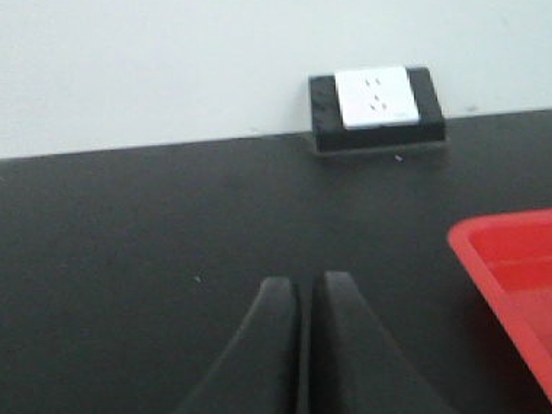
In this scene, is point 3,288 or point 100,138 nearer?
point 3,288

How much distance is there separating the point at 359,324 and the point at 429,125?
72.1 centimetres

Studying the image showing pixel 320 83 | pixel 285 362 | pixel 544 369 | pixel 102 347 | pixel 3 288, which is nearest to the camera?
pixel 285 362

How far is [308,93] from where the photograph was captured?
33.01 inches

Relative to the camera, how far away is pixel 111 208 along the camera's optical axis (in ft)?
2.345

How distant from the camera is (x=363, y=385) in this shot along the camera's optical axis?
0.084m

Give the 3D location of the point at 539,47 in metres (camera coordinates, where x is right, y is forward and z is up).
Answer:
(0.324, 0.858, 0.196)

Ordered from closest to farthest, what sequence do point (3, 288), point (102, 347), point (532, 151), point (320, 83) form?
point (102, 347)
point (3, 288)
point (532, 151)
point (320, 83)

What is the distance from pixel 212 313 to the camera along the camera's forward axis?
20.29 inches

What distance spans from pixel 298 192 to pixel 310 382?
58.8 centimetres

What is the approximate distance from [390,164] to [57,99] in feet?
1.342

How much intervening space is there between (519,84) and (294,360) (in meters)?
0.850

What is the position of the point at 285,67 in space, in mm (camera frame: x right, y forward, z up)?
(11, 859, 169)

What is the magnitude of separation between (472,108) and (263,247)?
413 mm

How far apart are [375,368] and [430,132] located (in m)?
0.735

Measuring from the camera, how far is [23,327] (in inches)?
20.60

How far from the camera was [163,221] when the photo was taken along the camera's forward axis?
672mm

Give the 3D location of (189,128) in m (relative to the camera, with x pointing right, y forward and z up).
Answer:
(-0.107, 0.886, 0.097)

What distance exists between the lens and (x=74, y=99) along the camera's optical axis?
868mm

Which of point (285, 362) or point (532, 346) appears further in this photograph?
point (532, 346)

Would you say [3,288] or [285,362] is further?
[3,288]

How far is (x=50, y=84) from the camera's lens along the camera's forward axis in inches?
33.87

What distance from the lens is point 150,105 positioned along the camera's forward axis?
87.4 centimetres
